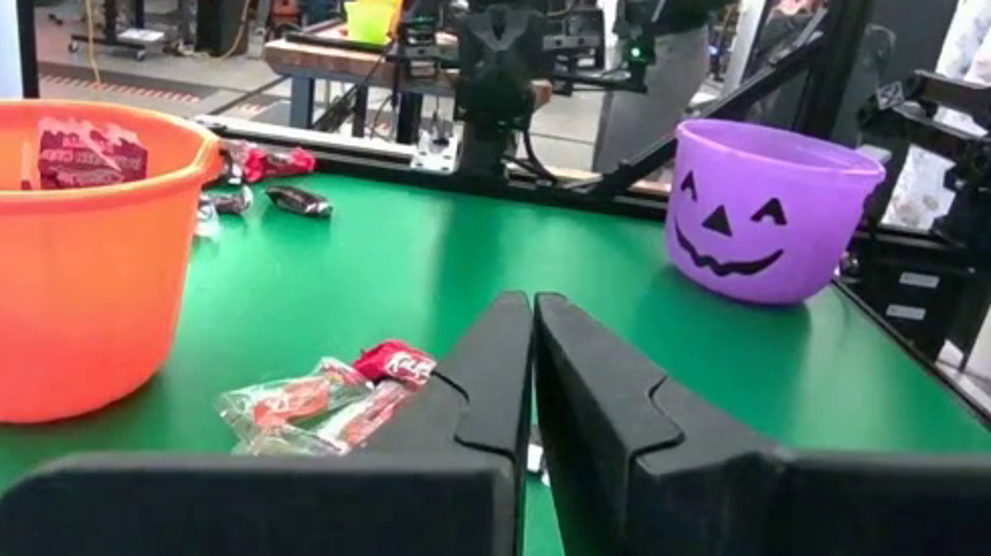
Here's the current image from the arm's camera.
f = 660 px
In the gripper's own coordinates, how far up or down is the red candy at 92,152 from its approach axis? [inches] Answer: 1.7 in down
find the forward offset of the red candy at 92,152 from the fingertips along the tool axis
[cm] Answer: about 27.7 cm
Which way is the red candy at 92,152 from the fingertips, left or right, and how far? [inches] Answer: 9.4 in to the left
